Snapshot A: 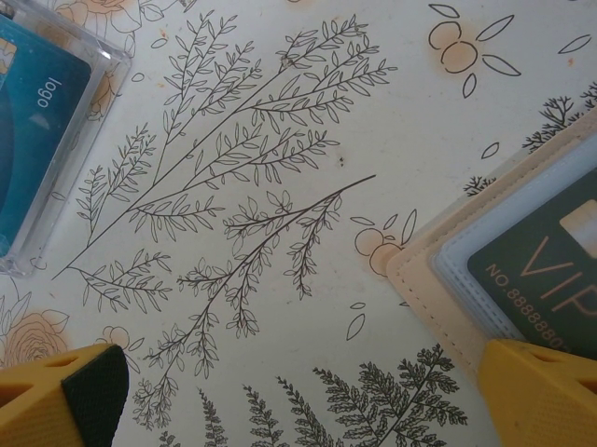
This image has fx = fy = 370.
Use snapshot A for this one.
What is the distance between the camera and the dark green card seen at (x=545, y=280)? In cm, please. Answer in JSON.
{"estimate_cm": 8.5}
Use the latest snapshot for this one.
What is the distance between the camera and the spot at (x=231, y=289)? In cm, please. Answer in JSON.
{"estimate_cm": 12.5}
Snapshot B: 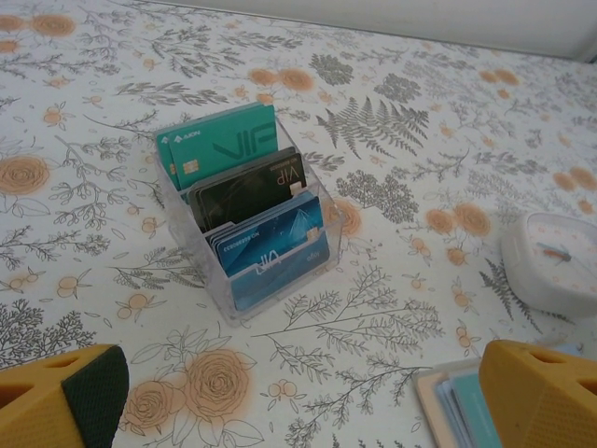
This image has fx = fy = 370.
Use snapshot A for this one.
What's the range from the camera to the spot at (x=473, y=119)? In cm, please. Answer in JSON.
{"estimate_cm": 10.2}
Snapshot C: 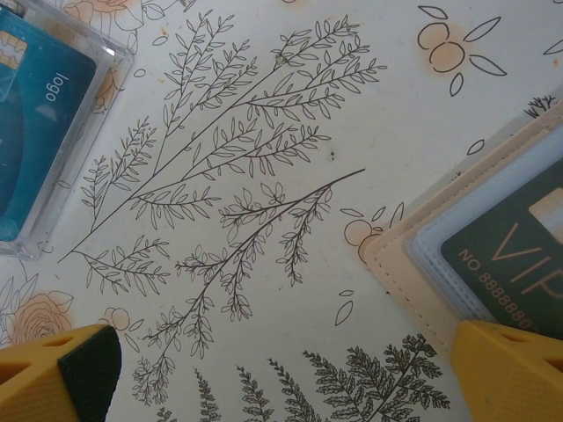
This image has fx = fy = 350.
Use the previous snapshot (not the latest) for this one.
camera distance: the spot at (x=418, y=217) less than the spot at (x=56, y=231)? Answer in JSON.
{"estimate": false}
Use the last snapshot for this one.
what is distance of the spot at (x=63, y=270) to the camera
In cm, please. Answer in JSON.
{"estimate_cm": 15.4}
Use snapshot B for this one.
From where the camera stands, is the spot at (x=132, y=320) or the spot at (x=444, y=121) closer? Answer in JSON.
{"estimate": "spot at (x=132, y=320)"}
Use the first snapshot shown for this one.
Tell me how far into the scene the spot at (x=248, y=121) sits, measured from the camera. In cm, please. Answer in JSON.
{"estimate_cm": 12.6}
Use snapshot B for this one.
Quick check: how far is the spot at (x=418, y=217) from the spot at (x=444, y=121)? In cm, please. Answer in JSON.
{"estimate_cm": 17.2}
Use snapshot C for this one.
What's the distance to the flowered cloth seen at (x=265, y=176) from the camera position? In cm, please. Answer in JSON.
{"estimate_cm": 12.1}
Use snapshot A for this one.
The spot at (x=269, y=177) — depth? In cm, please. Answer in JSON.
{"estimate_cm": 12.3}
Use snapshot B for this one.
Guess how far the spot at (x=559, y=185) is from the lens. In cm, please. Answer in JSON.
{"estimate_cm": 44.7}
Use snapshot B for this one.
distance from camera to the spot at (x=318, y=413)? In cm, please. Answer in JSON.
{"estimate_cm": 24.2}
